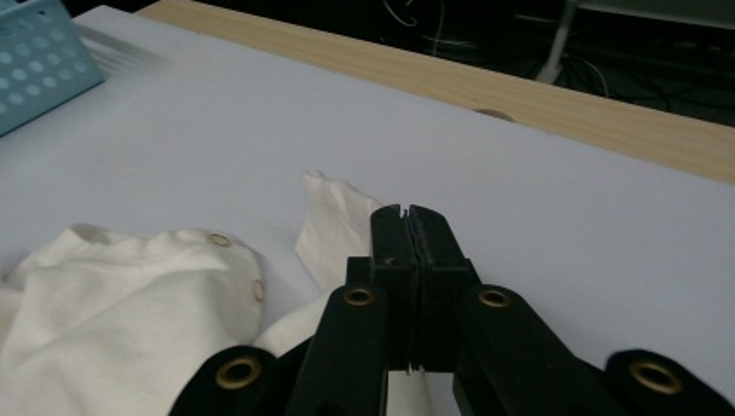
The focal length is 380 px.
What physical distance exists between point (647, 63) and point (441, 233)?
190.6 centimetres

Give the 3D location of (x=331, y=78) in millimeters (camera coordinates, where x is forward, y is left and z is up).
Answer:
(352, 33, 121)

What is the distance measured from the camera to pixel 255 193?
0.267 m

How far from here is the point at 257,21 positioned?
19.72 inches

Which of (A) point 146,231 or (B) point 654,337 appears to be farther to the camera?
(A) point 146,231

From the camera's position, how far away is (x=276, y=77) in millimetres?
364

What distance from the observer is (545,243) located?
0.720ft

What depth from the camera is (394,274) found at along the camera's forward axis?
0.077m

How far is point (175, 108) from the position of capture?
1.129 ft

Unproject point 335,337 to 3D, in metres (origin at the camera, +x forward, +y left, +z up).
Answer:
(0.060, 0.005, -0.021)

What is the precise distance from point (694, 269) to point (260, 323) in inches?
9.23

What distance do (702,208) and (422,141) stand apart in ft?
0.587

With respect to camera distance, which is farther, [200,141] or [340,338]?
[200,141]

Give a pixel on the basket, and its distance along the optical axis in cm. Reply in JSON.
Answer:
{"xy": [35, 59], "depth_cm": 33.0}

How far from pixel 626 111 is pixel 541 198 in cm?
15.6

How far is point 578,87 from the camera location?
146.2 cm

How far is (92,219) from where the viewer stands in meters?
0.265

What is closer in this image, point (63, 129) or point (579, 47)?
point (63, 129)
